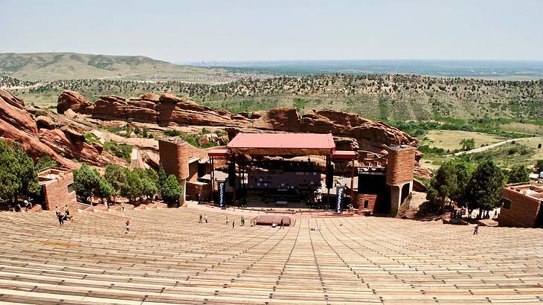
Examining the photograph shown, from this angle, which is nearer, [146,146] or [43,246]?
[43,246]

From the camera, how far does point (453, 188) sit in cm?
3381

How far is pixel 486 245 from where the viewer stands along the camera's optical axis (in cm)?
1995

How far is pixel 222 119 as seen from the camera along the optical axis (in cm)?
6956

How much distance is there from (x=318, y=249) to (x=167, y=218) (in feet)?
52.8

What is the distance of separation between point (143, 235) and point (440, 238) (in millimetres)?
18429

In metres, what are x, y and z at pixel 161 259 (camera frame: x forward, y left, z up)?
(14.55, 4.33, -4.24)

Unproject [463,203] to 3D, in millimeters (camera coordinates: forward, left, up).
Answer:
(33688, -17494, -4654)

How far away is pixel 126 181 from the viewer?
33.9 metres

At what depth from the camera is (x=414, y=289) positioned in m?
11.2

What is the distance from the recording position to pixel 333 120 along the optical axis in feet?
188

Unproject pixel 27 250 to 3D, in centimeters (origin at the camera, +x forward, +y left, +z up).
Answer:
(1429, 944, -379)

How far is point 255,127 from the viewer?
6306 centimetres

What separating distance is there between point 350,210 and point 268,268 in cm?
2956

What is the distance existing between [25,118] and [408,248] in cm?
3763

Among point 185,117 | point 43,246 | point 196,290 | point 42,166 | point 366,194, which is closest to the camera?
point 196,290

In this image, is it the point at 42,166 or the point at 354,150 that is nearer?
the point at 42,166

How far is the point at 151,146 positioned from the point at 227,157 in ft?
48.4

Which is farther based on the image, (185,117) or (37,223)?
(185,117)

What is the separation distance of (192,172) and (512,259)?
116 ft

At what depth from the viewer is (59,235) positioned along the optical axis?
1802 cm

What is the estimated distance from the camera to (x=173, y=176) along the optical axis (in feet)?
130

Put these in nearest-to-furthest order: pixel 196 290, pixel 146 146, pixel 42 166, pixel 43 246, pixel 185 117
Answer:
pixel 196 290
pixel 43 246
pixel 42 166
pixel 146 146
pixel 185 117
